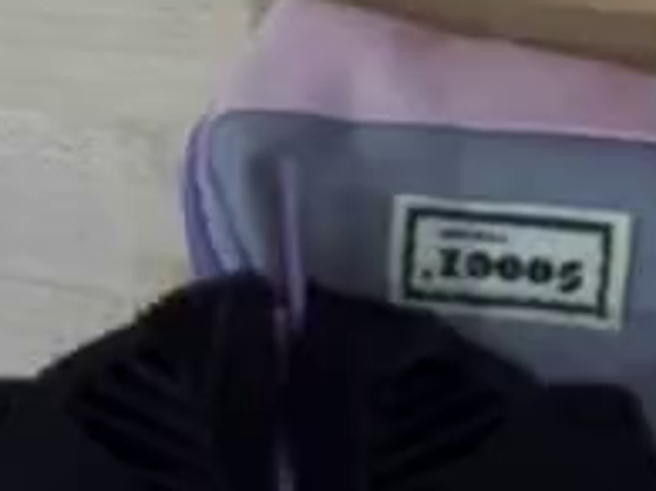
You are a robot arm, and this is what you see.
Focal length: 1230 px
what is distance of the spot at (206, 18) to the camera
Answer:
roughly 24.8 cm
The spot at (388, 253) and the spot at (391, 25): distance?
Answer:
roughly 4.3 cm
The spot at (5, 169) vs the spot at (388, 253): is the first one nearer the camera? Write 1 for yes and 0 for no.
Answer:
0
